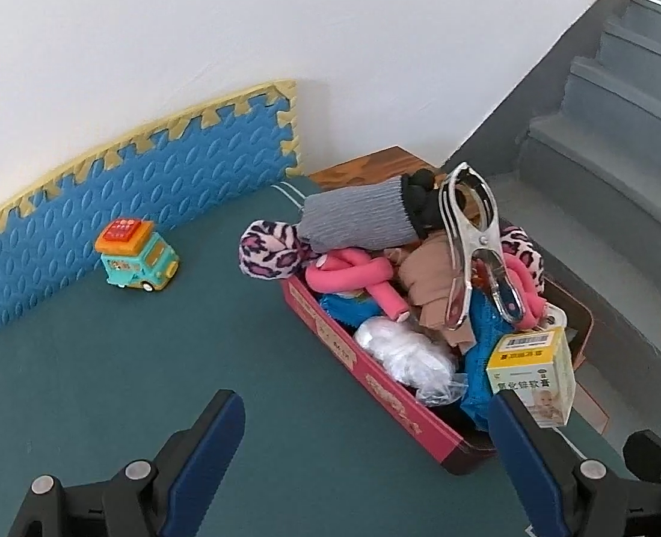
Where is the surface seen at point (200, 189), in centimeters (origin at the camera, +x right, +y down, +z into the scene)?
(-18.9, -11.6, 50.7)

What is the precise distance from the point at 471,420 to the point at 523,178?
992 millimetres

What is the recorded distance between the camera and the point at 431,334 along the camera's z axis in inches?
9.99

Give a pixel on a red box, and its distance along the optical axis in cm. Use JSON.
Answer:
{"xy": [360, 355], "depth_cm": 26.4}

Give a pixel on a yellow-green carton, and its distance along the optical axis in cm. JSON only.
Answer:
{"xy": [534, 373], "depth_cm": 18.8}

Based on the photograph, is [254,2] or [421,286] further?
[254,2]

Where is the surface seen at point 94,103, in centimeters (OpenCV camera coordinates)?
(-30.3, -21.1, 36.5)

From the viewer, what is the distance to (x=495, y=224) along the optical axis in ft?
0.788

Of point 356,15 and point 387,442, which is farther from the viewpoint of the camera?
point 356,15

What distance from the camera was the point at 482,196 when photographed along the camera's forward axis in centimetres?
25.5

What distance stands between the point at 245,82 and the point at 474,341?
45.7 centimetres

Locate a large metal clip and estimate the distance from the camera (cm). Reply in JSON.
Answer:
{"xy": [465, 247], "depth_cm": 22.7}

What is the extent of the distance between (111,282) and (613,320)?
970 millimetres

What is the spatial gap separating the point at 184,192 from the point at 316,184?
189 millimetres

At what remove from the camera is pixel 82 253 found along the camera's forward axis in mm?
449

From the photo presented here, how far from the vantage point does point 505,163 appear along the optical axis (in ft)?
3.114

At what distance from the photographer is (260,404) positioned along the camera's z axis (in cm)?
29.6

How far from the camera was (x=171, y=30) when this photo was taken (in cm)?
37.5

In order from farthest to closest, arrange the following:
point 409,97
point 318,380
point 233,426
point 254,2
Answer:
point 409,97
point 254,2
point 318,380
point 233,426

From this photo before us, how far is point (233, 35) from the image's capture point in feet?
1.385
